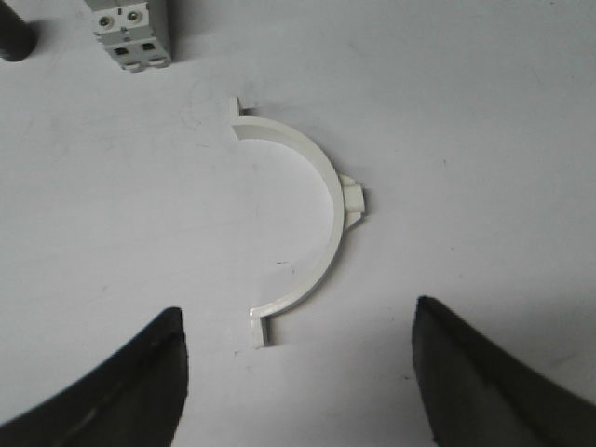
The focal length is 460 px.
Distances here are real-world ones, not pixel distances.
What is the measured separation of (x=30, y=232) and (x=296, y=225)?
0.17 metres

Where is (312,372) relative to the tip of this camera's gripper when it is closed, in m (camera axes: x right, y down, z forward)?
(0.007, 0.058, 0.143)

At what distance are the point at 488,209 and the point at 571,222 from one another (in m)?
0.05

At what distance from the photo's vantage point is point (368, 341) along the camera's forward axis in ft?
0.86

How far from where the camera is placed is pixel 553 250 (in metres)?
0.27

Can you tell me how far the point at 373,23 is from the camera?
31.4cm

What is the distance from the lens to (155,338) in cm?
9.5

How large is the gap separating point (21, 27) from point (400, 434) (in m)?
0.35

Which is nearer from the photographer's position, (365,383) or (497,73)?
(365,383)

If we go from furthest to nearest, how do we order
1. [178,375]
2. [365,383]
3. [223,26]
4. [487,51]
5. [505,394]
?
[223,26] → [487,51] → [365,383] → [178,375] → [505,394]

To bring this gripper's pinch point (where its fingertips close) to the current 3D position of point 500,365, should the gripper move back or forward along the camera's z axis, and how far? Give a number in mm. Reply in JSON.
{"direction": "back", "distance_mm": 35}

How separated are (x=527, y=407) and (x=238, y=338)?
215mm

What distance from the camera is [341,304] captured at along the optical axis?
0.880 feet

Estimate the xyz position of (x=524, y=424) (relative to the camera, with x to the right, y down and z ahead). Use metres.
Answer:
(0.032, 0.029, 0.064)

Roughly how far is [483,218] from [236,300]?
15.5 cm

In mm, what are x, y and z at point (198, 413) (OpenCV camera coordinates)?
(-54, 113, 259)

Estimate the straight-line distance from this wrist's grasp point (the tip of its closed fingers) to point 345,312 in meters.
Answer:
0.15

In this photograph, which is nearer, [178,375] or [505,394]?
[505,394]

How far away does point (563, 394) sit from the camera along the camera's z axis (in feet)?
0.24

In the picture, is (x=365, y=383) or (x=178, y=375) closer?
(x=178, y=375)

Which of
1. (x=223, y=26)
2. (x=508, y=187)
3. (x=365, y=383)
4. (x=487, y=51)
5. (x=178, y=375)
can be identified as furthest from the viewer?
(x=223, y=26)

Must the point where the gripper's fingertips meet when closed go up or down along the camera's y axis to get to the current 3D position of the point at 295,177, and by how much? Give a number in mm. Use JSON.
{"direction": "up", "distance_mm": 54}

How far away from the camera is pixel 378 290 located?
0.27 m

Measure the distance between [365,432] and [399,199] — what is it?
5.23 inches

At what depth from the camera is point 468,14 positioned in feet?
1.02

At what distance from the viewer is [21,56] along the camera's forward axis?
32.7 centimetres

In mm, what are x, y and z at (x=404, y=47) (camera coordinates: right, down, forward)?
(73, -110, 307)
